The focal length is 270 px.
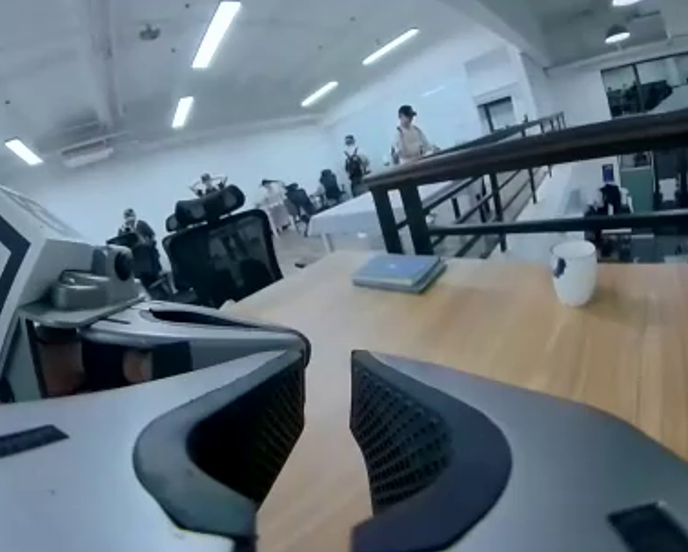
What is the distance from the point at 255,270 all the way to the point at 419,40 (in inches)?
205.12

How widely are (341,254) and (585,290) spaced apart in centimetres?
79.9

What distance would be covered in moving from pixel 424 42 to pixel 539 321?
5.531 metres

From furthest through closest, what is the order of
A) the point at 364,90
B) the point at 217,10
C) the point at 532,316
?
the point at 364,90, the point at 217,10, the point at 532,316

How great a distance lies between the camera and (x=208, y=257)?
123.9 centimetres

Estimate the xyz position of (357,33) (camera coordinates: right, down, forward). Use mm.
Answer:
(269, -4077, 3535)

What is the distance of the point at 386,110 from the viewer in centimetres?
451.5

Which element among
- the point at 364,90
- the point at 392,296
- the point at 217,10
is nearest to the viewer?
the point at 392,296

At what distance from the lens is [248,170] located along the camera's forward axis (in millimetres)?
4764

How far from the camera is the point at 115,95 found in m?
2.723

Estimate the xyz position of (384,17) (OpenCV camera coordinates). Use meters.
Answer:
(0.702, -4.025, 3.122)

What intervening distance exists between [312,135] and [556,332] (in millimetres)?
5507

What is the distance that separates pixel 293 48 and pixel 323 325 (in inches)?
190.84

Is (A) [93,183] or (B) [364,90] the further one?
(B) [364,90]

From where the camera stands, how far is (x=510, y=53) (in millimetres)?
3069

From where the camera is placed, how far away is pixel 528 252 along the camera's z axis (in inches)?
76.33

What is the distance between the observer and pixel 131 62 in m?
2.385

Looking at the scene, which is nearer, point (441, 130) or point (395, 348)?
point (395, 348)

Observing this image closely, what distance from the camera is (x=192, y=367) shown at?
4.36 inches

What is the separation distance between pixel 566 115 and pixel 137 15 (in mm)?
7172

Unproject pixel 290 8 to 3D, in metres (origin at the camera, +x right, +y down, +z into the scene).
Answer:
(-0.703, -3.443, 2.483)

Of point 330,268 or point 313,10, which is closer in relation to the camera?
point 330,268

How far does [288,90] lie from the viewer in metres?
4.686
